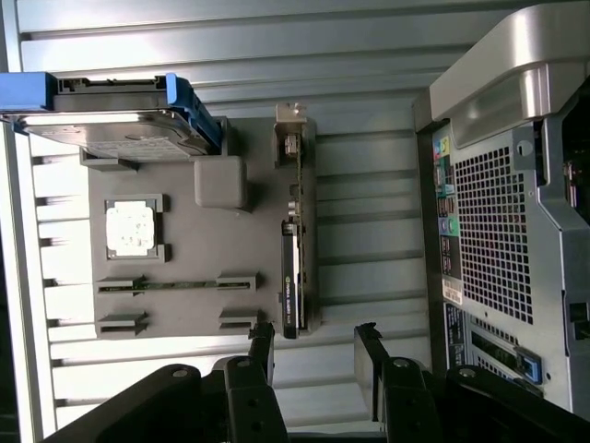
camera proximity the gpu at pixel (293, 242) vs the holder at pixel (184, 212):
The gpu
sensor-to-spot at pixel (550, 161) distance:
20.3 cm
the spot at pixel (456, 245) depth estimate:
30.7 cm
